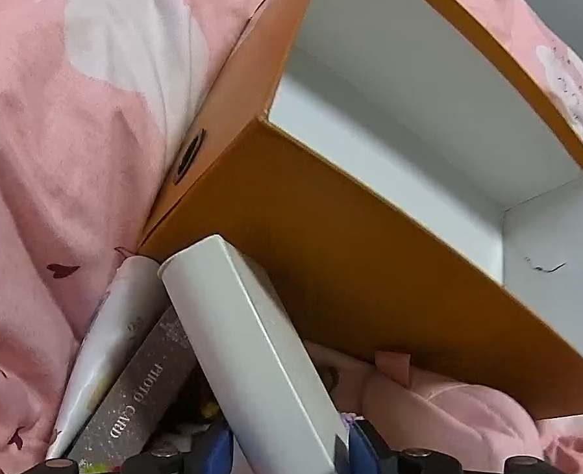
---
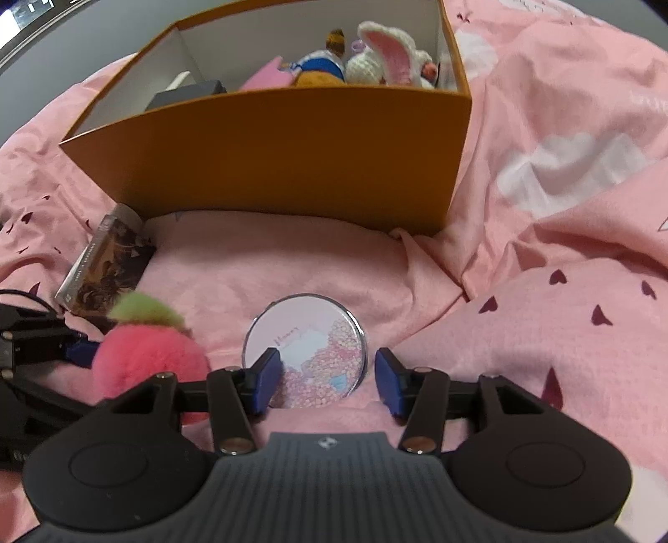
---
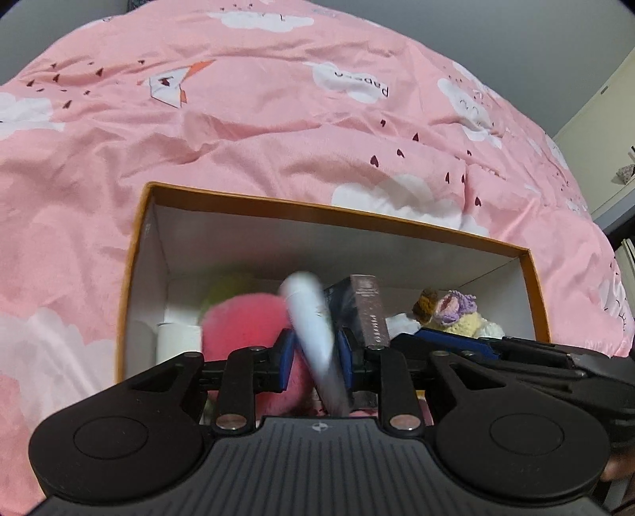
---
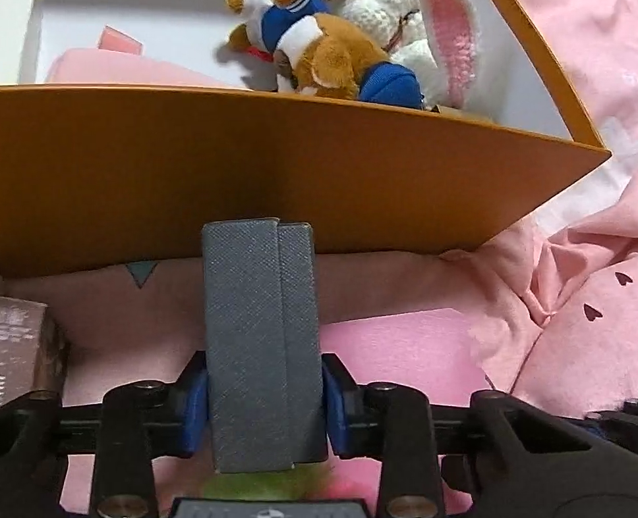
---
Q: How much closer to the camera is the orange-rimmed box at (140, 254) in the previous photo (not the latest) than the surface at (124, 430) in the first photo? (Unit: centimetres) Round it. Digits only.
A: 5
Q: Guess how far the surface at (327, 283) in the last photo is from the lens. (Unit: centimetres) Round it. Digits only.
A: 24
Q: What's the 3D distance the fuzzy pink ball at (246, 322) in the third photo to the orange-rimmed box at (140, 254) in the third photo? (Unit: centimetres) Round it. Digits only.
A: 7
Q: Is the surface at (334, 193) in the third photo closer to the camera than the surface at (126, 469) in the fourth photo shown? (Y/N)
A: N.
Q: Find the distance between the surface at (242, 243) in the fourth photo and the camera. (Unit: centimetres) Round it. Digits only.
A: 13
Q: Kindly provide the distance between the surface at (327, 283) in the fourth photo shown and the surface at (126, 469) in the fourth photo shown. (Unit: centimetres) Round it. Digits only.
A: 17
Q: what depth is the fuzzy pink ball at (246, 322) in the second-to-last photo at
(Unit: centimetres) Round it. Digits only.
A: 16
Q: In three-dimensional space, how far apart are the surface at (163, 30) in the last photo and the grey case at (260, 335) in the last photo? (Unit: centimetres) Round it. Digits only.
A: 22
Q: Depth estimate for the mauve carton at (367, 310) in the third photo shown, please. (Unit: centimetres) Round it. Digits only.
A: 18
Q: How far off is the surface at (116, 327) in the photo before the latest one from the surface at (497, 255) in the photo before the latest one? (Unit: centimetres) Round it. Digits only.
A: 31
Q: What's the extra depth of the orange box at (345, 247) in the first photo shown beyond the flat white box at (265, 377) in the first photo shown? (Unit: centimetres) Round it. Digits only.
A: 5
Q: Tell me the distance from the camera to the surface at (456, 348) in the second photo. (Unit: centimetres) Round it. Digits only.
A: 12
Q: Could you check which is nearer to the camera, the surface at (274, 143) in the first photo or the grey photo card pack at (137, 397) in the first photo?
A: surface at (274, 143) in the first photo
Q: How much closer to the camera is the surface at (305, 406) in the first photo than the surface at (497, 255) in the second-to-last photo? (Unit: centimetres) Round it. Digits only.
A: 9
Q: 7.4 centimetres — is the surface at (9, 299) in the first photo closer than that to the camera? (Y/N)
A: N.
